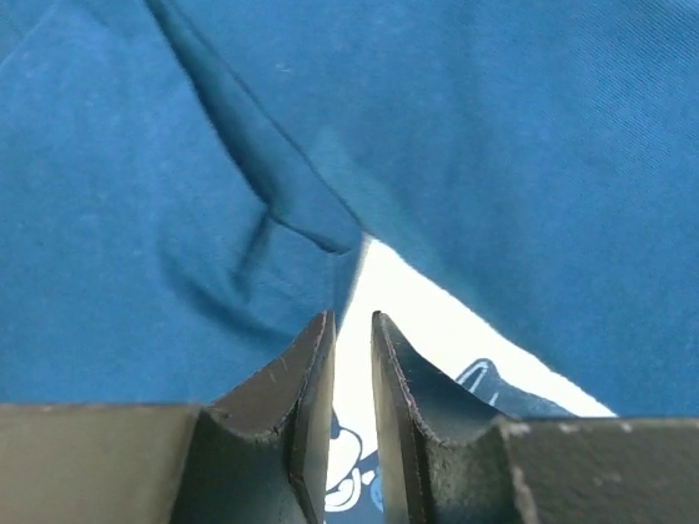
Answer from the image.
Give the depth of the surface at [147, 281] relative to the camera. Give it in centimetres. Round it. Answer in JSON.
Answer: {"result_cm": 19}
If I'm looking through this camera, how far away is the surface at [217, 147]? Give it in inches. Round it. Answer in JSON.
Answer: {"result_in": 7}
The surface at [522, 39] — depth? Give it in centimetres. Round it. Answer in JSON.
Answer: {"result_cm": 15}
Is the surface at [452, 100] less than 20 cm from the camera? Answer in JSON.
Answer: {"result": true}
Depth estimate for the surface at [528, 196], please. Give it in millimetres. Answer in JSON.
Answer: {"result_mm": 158}
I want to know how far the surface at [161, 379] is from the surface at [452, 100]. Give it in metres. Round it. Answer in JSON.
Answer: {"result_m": 0.15}
